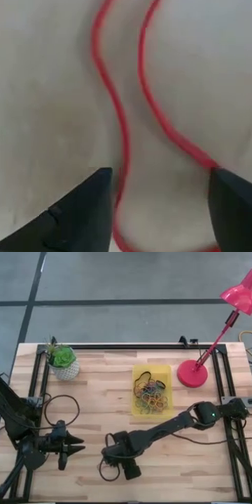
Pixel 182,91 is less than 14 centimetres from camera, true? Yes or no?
Yes.

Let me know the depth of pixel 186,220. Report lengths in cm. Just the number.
10.6

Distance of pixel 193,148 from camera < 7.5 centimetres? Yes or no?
No.

